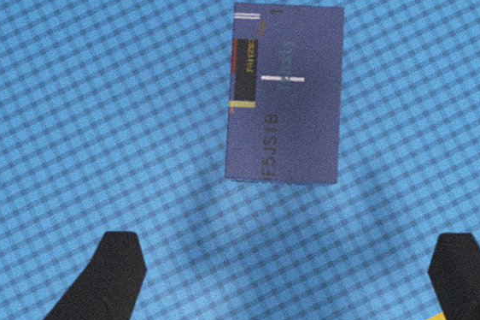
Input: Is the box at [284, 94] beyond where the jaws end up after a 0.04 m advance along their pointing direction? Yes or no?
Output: Yes.
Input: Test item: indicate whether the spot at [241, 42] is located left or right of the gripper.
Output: left
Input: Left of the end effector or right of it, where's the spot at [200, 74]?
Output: left
